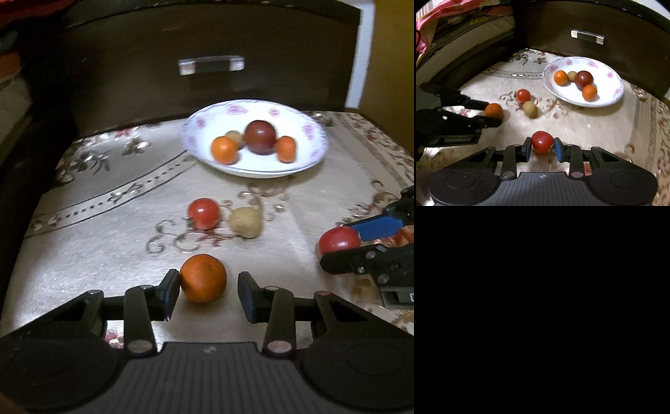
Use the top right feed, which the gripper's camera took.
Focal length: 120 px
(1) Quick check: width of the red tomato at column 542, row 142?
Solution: 2.5 centimetres
